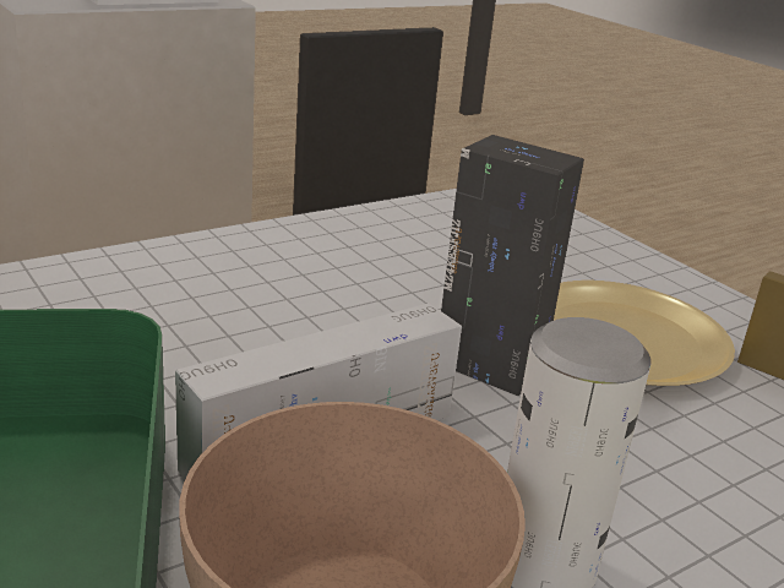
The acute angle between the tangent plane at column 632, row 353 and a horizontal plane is 0°.
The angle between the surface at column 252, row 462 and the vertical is 9°.
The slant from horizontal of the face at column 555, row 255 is 90°.
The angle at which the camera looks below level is 27°.
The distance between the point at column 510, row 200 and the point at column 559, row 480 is 8.1 inches.
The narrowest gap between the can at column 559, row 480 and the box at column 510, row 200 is 5.2 inches.
